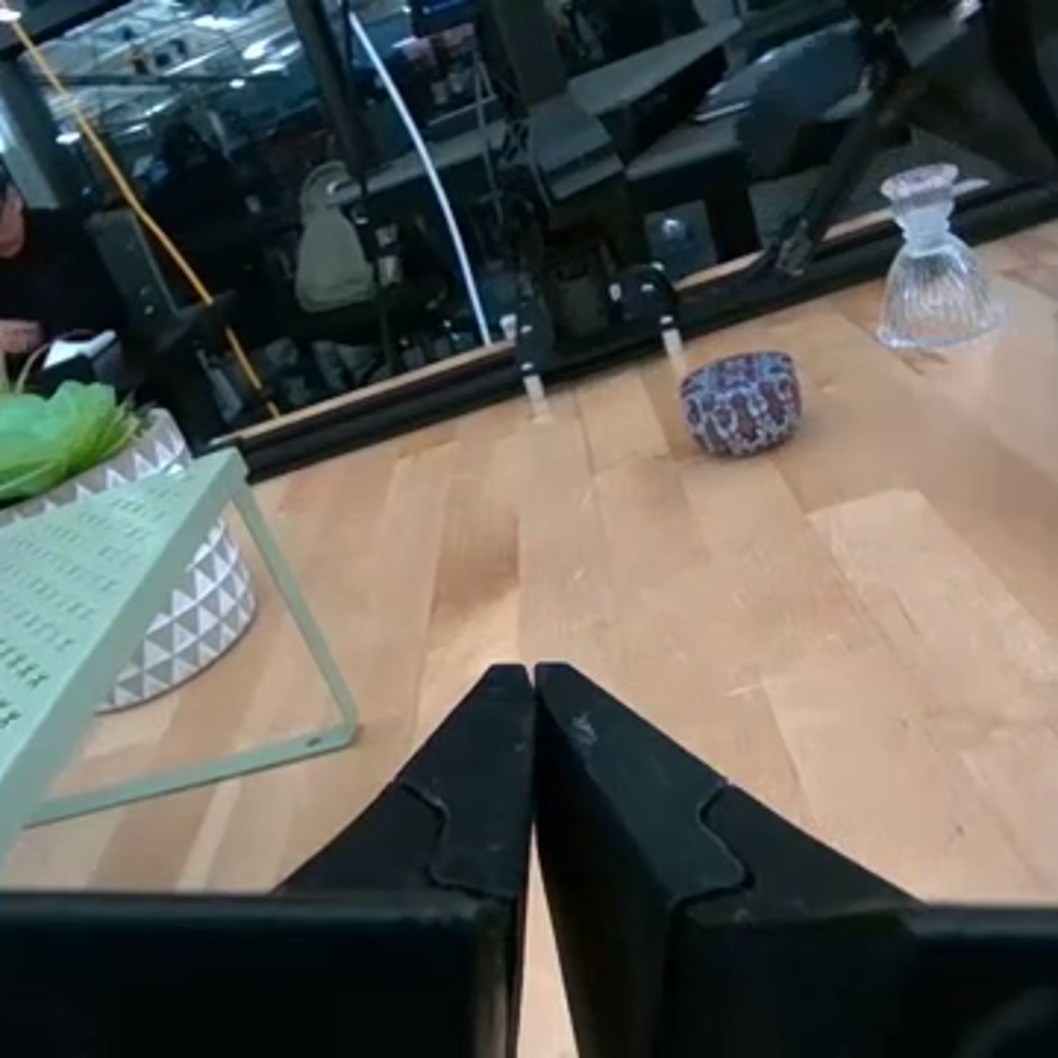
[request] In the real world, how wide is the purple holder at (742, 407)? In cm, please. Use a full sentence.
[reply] The breadth of the purple holder at (742, 407) is about 5.8 cm.
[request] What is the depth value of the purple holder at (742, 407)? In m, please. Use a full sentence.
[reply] From where the picture was taken, the purple holder at (742, 407) is about 0.508 m away.
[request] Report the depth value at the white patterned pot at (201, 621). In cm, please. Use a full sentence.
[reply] The white patterned pot at (201, 621) is at a depth of 53.0 cm.
